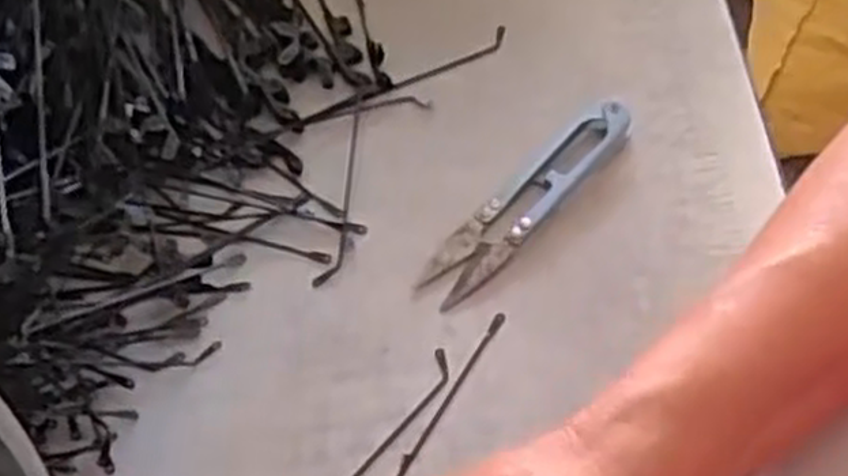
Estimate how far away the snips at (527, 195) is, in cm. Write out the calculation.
Endpoints: (422, 290), (612, 101)
Actual size ≈ 9.7 cm
Size in pixels = √((612 − 422)² + (290 − 101)²) = 268 px
Focal length ≈ 1060 px
Depth = focal length × actual size / size in pixels = 1060 × 9.7 / 268 = 38.4 cm
